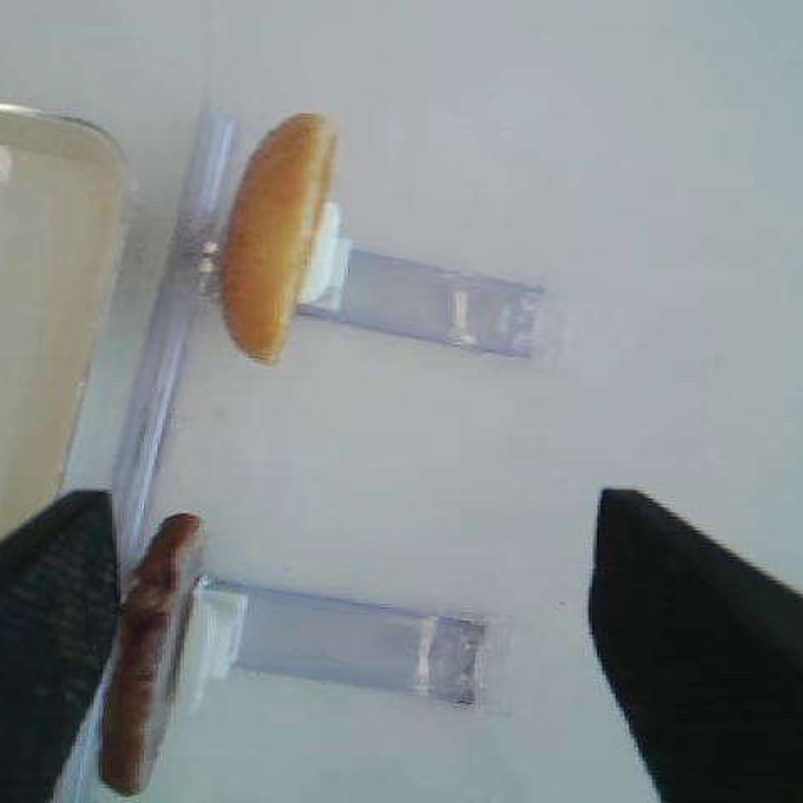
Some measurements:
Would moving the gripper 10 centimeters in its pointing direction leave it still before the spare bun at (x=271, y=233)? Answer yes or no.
Yes
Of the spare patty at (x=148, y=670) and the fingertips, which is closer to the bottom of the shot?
The spare patty at (x=148, y=670)
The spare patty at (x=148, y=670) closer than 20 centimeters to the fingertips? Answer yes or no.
Yes
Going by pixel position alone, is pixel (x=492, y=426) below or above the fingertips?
Above
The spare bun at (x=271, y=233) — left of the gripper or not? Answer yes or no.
Yes
